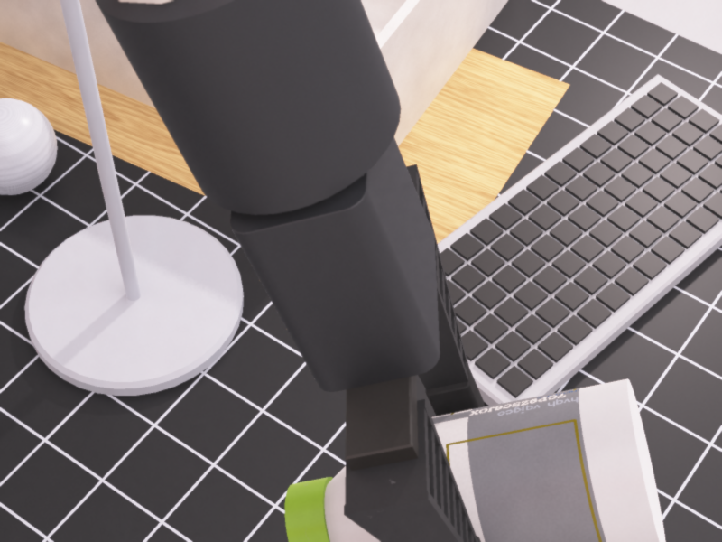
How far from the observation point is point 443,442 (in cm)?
42.0

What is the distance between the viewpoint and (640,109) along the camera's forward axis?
3.258 ft

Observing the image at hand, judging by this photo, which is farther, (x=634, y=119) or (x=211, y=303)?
(x=634, y=119)

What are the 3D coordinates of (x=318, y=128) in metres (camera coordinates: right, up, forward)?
(-0.009, 0.031, 0.296)

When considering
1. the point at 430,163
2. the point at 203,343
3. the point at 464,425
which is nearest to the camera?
the point at 464,425

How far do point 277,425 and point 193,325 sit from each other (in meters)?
0.088

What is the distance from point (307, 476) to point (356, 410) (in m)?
0.486

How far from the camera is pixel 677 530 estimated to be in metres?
0.804

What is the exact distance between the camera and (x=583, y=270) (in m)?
0.906

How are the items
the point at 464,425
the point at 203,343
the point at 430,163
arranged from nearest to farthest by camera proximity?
the point at 464,425 → the point at 203,343 → the point at 430,163

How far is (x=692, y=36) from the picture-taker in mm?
2036

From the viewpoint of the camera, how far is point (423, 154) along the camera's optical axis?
38.91 inches

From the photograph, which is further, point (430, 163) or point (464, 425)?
point (430, 163)

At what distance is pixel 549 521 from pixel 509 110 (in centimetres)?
64.4

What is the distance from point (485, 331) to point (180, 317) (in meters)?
0.196

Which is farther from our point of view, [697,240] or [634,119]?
[634,119]

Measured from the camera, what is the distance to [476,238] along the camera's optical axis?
3.026ft

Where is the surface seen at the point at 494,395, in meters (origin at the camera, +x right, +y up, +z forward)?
(0.083, -0.077, 0.846)

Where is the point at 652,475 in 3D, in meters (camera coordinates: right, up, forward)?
(0.094, -0.066, 0.440)

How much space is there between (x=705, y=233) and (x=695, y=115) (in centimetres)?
10.9

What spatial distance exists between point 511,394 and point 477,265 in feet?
0.332

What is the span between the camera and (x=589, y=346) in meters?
0.868

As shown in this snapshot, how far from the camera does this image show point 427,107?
1017 mm
